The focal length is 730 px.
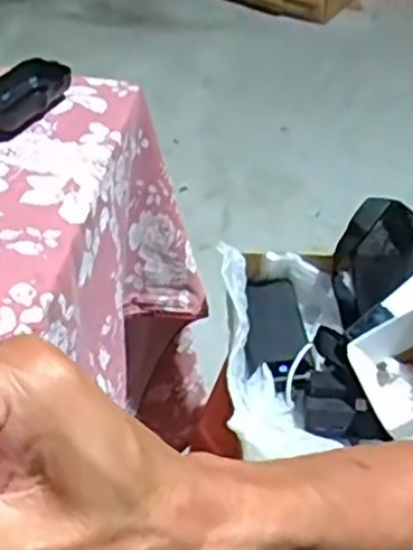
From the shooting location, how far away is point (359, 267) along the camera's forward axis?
34.60 inches

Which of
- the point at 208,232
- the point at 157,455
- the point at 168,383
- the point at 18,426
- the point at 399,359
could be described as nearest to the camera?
the point at 18,426

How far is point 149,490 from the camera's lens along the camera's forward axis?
0.215 metres

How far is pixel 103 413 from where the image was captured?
212 mm

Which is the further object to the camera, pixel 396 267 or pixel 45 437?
pixel 396 267

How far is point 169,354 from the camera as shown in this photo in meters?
0.999

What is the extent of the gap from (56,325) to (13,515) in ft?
1.064

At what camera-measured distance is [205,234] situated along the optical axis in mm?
1924

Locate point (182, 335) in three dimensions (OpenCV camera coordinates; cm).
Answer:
(-3.2, 8.3, 98.6)

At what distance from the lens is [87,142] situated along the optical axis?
64.7 centimetres

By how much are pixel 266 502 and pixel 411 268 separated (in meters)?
0.661

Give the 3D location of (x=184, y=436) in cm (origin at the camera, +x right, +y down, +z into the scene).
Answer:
(-3.3, 24.0, 106.5)

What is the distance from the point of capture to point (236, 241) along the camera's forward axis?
6.229 feet

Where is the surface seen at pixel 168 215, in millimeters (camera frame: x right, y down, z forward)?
(-42, -64, 803)

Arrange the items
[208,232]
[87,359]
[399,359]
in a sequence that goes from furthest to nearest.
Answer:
[208,232] → [399,359] → [87,359]

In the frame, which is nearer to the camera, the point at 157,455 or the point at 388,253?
the point at 157,455

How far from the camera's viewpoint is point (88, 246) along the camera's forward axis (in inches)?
23.17

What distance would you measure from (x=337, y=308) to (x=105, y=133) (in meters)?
0.356

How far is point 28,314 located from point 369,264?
1.658 ft

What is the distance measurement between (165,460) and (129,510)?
2.5 cm

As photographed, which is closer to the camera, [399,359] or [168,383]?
[399,359]

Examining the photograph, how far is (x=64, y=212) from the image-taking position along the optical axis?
56.8 cm

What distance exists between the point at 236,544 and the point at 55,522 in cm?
7.0
